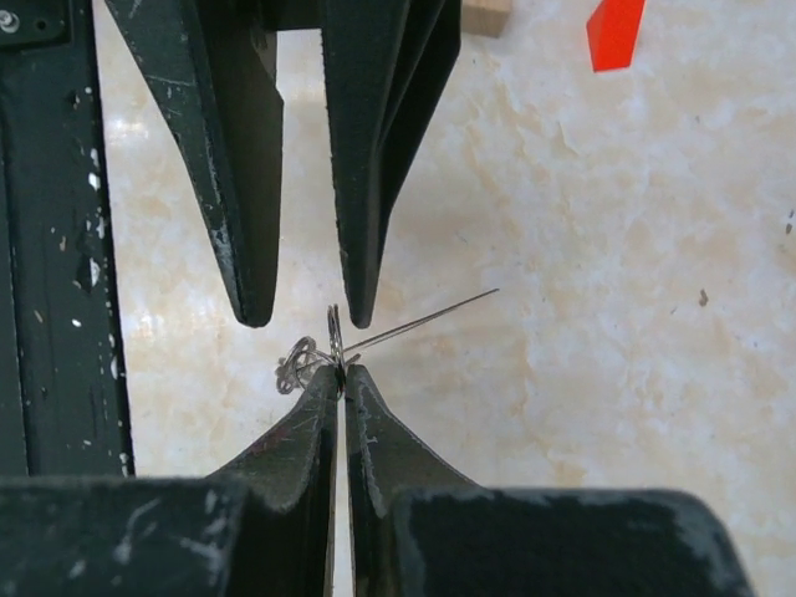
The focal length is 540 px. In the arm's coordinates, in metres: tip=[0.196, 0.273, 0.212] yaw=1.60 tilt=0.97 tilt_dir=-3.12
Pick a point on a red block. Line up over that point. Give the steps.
Red block: pixel (612, 27)
Spot straight below the gripper: (347, 364)
Error right in the image: about 0.169 m
Error up in the image: about 0.215 m
Image right, in the arm's axes = (cos(yaw), sin(yaw)) = (cos(1.60), sin(1.60)) = (-0.029, 1.000)
Image up, in the arm's axes = (-sin(yaw), cos(yaw)) = (-1.000, -0.029)
Move = error right * image right + error up * image up = 0.169 * (-0.029, 1.000) + 0.215 * (-1.000, -0.029) = (-0.220, 0.163) m
Goal = tip + move = (0.196, 0.273) + (-0.220, 0.163) = (-0.024, 0.436) m
Length of the move = sqrt((-0.220)^2 + 0.163^2) = 0.274 m
Lined up already (within 0.02 m)? 0.274 >= 0.02, so no
